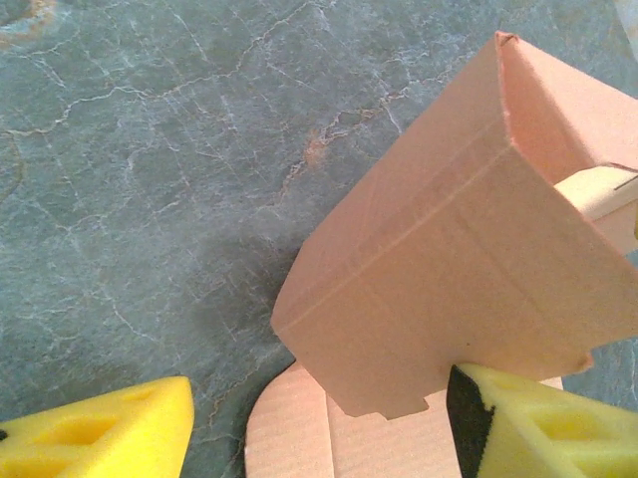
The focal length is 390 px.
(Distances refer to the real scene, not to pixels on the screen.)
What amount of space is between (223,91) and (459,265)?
12.9cm

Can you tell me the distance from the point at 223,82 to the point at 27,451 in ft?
0.477

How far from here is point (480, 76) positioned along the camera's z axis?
84 millimetres

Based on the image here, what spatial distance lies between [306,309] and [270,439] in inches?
2.68

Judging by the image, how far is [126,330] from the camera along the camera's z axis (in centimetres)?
12.5

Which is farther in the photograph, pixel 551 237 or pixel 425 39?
pixel 425 39

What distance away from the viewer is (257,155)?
0.166m

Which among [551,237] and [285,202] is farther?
[285,202]

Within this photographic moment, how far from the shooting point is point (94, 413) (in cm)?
7.1

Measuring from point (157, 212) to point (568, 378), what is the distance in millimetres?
271

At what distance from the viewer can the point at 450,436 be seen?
18.7 centimetres

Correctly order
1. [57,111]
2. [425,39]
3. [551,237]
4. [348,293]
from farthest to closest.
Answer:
[425,39] > [57,111] > [348,293] > [551,237]

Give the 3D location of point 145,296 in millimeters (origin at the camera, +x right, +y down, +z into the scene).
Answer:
(-57, 19, 131)

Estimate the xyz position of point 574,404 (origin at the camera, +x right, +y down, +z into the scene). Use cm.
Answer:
(4.5, 2.8, 6.7)

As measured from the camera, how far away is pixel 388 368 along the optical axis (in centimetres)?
10.3

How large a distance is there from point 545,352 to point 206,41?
16.6 centimetres

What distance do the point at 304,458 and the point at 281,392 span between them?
2.6 cm

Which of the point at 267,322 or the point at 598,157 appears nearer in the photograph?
the point at 598,157

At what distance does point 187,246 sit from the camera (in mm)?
142

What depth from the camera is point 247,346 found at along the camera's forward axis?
0.146 metres

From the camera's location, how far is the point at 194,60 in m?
0.161

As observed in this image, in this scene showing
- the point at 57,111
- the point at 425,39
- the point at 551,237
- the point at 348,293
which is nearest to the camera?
the point at 551,237

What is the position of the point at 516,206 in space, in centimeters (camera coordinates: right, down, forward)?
(3.5, -0.6, 6.7)
